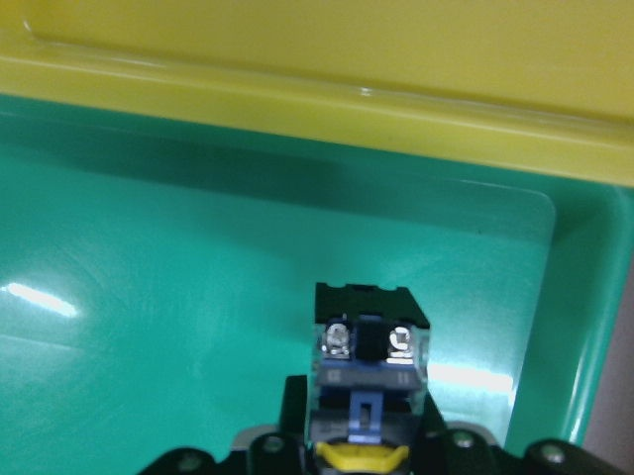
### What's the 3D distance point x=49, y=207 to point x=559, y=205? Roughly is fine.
approximately 9 inches

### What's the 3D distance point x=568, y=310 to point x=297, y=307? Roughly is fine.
approximately 5 inches

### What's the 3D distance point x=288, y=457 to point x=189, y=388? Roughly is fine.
approximately 5 inches

